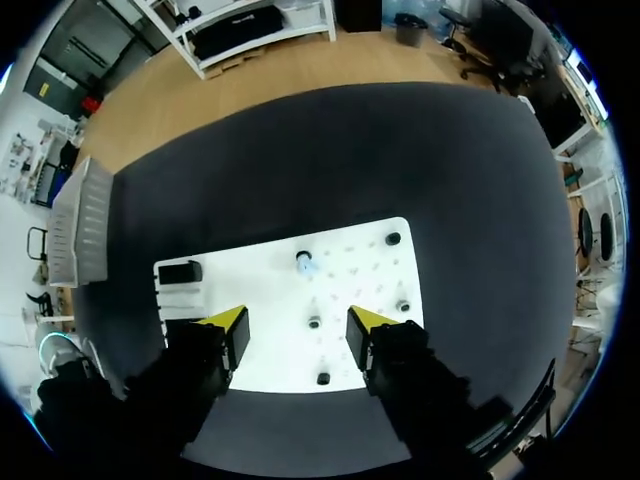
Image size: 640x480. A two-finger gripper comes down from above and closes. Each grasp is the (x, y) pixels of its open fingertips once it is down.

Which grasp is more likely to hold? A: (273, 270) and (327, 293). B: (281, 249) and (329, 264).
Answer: B

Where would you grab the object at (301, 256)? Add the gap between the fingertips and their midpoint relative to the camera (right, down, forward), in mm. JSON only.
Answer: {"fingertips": [[277, 254], [331, 265]], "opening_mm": 50, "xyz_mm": [-2, 24, 189]}

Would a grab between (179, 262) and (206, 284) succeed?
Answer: No

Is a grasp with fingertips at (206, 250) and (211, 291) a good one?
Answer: No

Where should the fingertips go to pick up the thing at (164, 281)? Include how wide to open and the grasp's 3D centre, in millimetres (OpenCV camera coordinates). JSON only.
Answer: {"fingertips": [[182, 254], [186, 293]], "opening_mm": 43, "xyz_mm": [-136, 45, 205]}

